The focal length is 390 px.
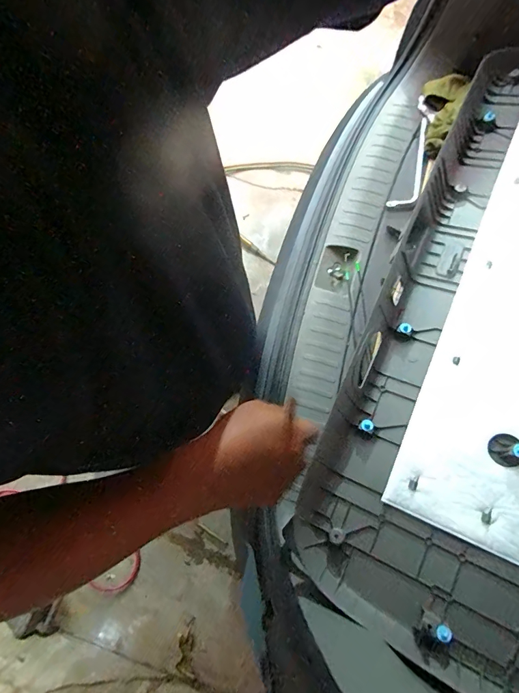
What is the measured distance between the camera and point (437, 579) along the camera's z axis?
550 millimetres

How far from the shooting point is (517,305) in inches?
25.70

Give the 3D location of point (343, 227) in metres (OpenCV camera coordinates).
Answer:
(0.198, -0.279, 0.916)

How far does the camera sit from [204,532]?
4.317ft

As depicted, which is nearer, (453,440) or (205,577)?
(453,440)

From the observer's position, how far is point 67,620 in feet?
4.02

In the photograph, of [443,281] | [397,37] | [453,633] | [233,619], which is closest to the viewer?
[453,633]

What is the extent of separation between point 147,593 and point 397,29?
97.19 inches

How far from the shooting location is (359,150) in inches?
37.92

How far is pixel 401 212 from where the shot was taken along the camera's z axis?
0.91 metres

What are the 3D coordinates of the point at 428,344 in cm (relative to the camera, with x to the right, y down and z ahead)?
(29.0, -0.4, 66.8)

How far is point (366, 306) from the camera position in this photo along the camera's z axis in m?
0.87

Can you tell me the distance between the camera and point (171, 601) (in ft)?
4.11

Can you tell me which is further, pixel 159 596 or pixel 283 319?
pixel 159 596

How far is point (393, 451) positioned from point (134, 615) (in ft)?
3.65

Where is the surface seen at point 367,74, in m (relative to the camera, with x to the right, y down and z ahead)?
(0.499, -1.255, 1.797)

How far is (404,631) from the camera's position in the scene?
1.792 feet

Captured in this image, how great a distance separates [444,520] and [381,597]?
14.5 cm

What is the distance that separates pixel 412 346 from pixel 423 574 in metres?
0.35

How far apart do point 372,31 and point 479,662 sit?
2207 millimetres

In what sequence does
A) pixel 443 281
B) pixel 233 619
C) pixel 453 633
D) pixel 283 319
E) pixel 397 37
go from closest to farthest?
pixel 453 633 → pixel 443 281 → pixel 283 319 → pixel 233 619 → pixel 397 37

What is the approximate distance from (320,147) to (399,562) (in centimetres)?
191.3

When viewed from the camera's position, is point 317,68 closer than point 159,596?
No
